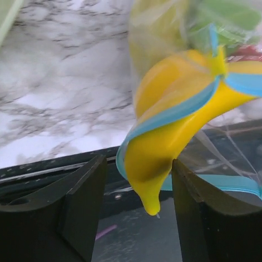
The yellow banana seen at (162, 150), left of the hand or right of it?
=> right
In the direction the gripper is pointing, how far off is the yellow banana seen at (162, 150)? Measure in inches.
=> 0.2
